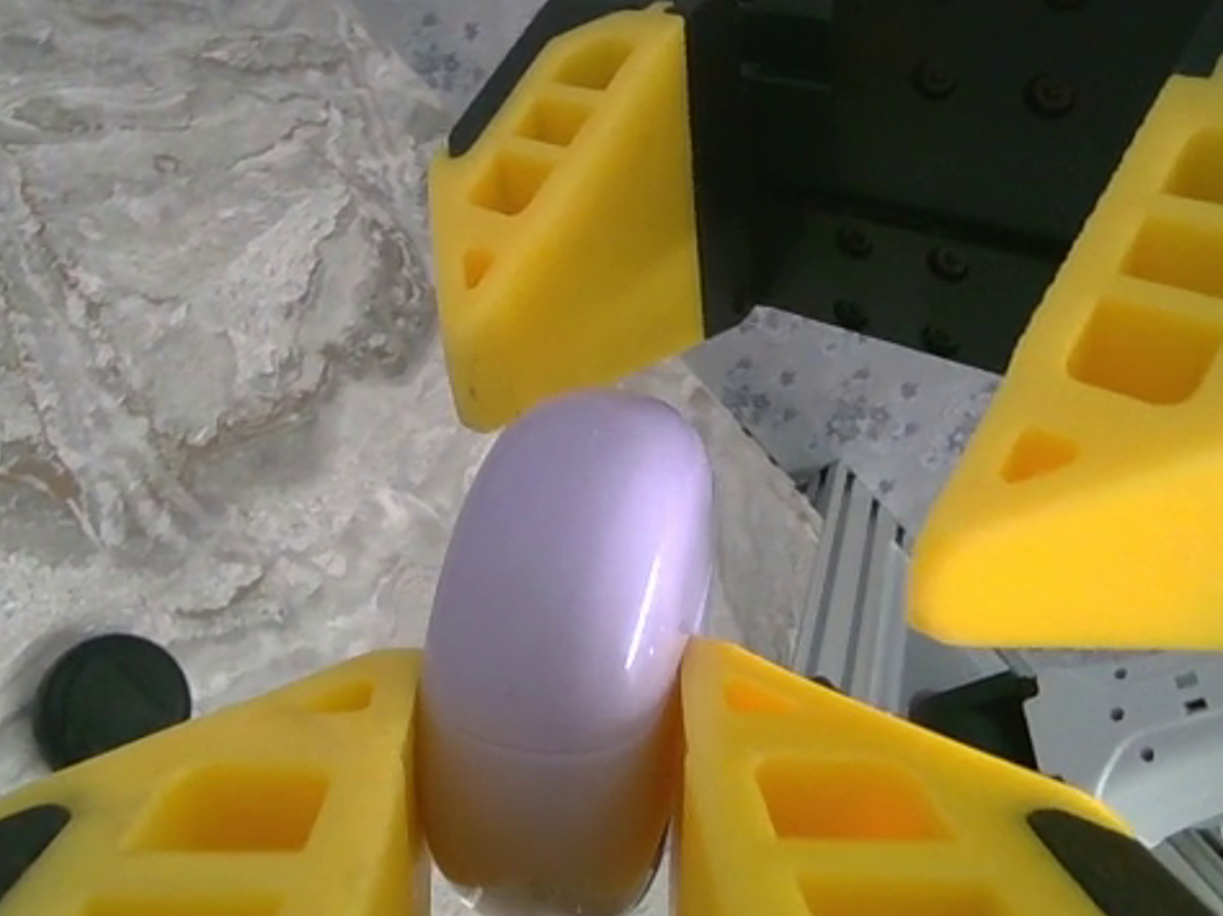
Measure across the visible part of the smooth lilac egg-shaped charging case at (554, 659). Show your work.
Real span ≈ 2.0 cm
Edges: (425, 640), (678, 679)
Span in the image = √((678 - 425)² + (679 - 640)²) = 256 px
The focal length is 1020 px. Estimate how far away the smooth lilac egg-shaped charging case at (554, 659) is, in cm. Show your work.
Depth = focal length · real span / span in the image = 1020 · 2.0 / 256 = 8.0 cm
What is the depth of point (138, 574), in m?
0.368
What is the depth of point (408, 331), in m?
0.535
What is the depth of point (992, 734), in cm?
44.6
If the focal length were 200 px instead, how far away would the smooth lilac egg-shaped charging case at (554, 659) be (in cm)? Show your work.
Depth = focal length · real span / span in the image = 200 · 2.0 / 256 = 1.6 cm
